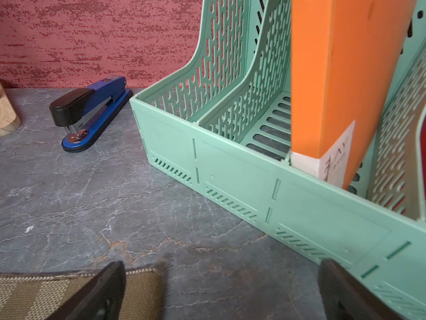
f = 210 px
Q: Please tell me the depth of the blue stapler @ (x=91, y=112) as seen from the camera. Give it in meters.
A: Approximately 0.316 m.
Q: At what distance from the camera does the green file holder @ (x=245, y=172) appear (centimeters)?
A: Estimated at 16.7 cm.
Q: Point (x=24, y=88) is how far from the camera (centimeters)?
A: 46.1 cm or so.
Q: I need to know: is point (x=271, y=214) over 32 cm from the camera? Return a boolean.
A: false
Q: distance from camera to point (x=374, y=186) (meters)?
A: It's roughly 0.201 m from the lens.
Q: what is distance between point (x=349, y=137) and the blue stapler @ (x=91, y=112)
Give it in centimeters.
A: Estimated: 33.3 cm.
